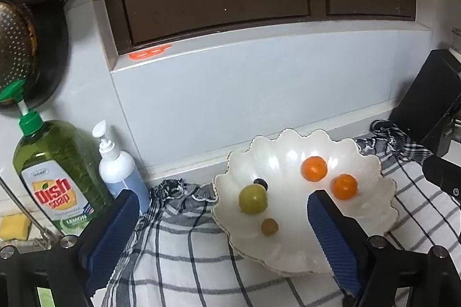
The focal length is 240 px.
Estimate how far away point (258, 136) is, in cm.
44.4
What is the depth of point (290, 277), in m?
0.282
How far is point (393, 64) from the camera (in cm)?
46.5
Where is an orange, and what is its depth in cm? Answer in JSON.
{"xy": [315, 166], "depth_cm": 40.3}
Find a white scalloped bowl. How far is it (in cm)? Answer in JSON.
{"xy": [292, 251], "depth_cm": 30.9}
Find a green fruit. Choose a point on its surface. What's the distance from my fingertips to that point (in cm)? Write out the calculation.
Where the fingertips would meet: at (222, 190), depth ≈ 13.1 cm
Green fruit: at (253, 198), depth ≈ 36.0 cm
Forward = object depth − fingertip depth = 36.0 − 13.1 = 22.9 cm
Right of the fingertips ≈ 4.7 cm
Down from the fingertips ≈ 7.4 cm
Distance = √(forward² + right² + down²) = √(22.9² + 4.7² + 7.4²) = 24.5 cm
